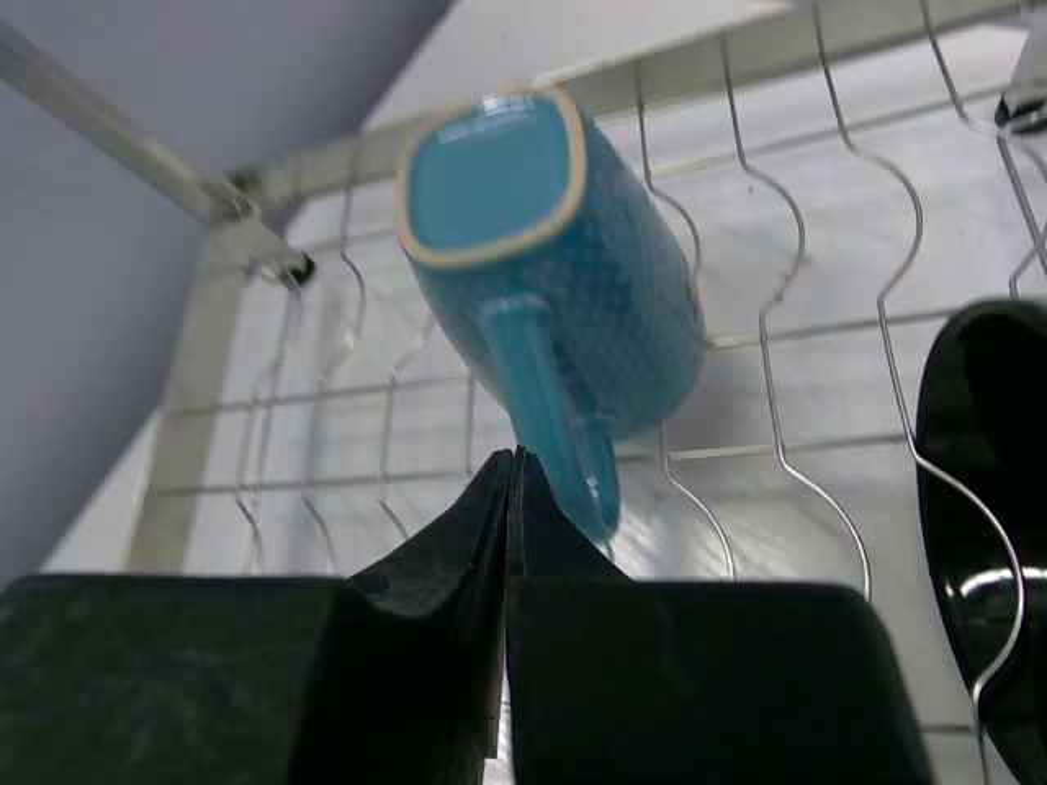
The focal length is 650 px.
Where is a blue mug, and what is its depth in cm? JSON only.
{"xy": [553, 277], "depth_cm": 14.8}
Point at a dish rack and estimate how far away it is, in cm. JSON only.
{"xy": [812, 146], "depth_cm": 30.1}
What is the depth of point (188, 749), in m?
0.029
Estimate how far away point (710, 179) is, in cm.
31.5
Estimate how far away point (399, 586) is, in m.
0.074
